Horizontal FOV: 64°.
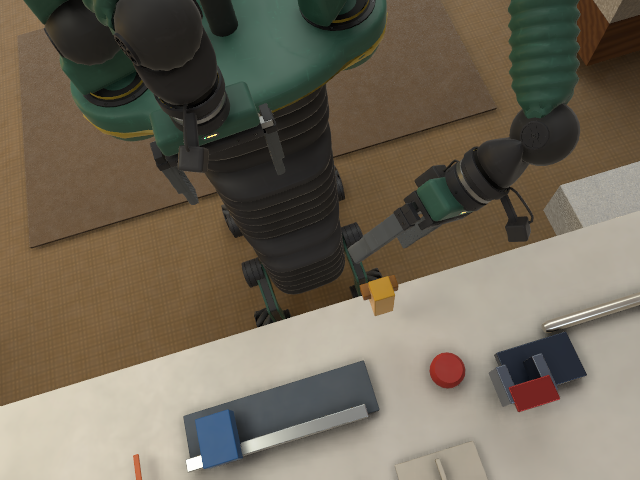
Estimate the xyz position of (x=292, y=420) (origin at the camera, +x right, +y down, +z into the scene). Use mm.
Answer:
(-48, 316, 904)

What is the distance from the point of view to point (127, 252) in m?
2.066

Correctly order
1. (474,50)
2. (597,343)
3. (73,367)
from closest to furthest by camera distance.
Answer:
(597,343)
(73,367)
(474,50)

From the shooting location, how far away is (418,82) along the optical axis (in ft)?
7.314

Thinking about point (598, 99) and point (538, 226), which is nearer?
point (538, 226)

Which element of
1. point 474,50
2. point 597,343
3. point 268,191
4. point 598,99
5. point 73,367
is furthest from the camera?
point 474,50

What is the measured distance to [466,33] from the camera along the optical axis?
2.329 metres

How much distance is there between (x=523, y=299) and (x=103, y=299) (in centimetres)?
160.2

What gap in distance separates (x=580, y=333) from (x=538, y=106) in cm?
54.8

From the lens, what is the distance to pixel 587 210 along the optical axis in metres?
1.154

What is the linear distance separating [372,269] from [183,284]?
2.393ft

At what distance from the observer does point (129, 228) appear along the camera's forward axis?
2108 millimetres

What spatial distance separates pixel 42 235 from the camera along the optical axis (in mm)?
2115

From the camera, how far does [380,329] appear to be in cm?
96.5

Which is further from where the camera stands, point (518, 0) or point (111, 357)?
point (111, 357)

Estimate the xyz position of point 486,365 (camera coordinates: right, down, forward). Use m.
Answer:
(0.297, 0.224, 0.922)

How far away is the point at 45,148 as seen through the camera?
2286 mm

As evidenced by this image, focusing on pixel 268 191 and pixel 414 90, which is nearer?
pixel 268 191

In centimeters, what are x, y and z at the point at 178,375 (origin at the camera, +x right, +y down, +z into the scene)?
(-26.5, 25.4, 96.9)

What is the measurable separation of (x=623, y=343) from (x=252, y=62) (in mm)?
808

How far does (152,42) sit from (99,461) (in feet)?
2.605

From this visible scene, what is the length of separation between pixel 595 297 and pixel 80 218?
1912mm

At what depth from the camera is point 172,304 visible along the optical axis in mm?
1962
